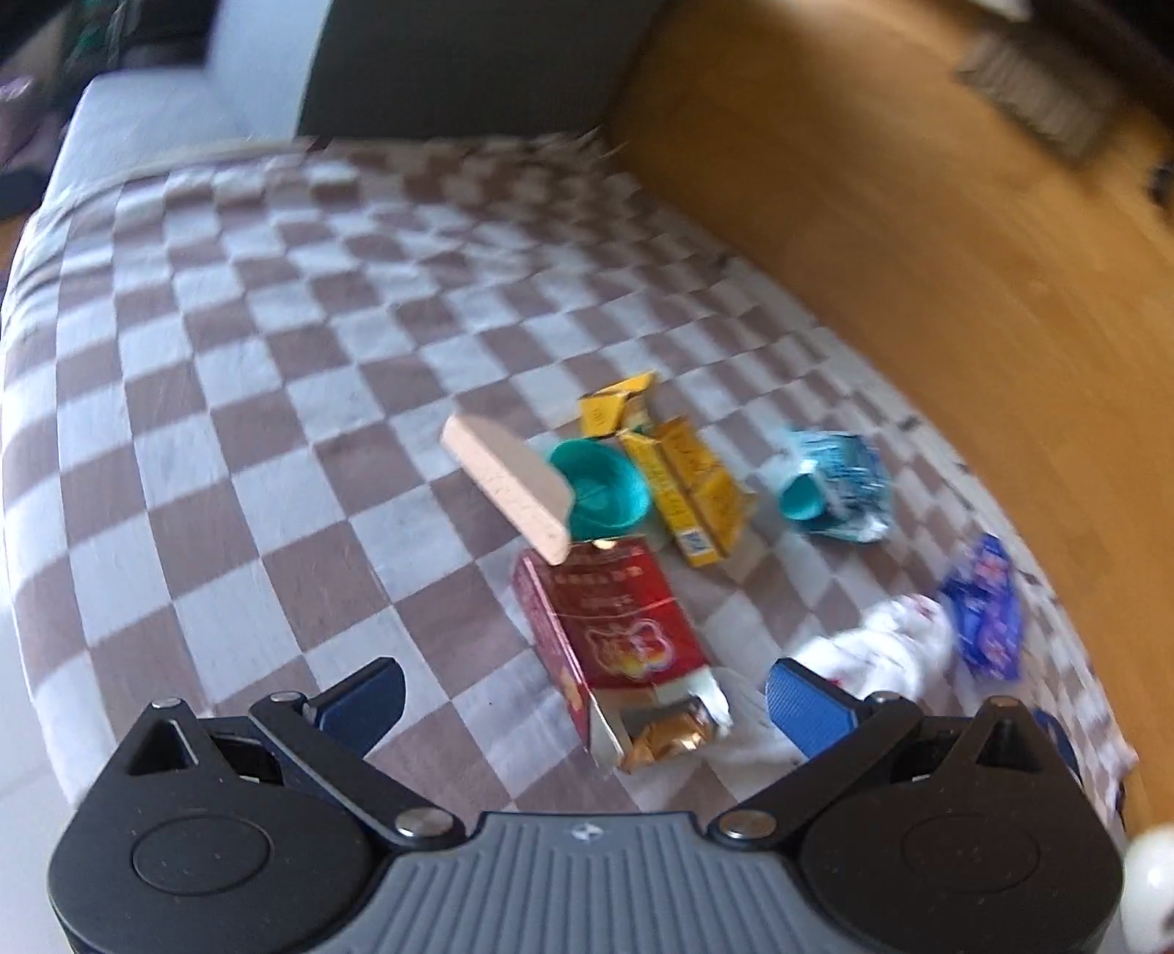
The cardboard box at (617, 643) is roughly 5.5 centimetres across.
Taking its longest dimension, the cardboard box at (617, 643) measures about 8.2 centimetres.
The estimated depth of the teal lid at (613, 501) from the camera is 25.4 centimetres.
